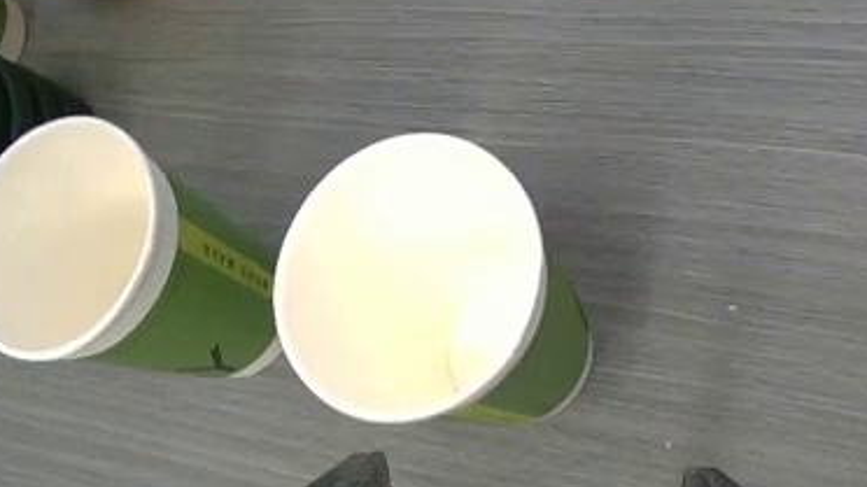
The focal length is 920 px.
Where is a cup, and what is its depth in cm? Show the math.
Position in the image: (89, 259)
Opposite edges: (112, 363), (131, 138)
Apparent size = √((131 − 112)² + (363 − 138)²) = 226 px
Real size ≈ 8.0 cm
Depth = focal length × real size ÷ apparent size = 920 × 8.0 ÷ 226 = 32.6 cm
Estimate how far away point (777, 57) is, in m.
0.364
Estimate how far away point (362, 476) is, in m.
0.133
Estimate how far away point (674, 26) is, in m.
0.380
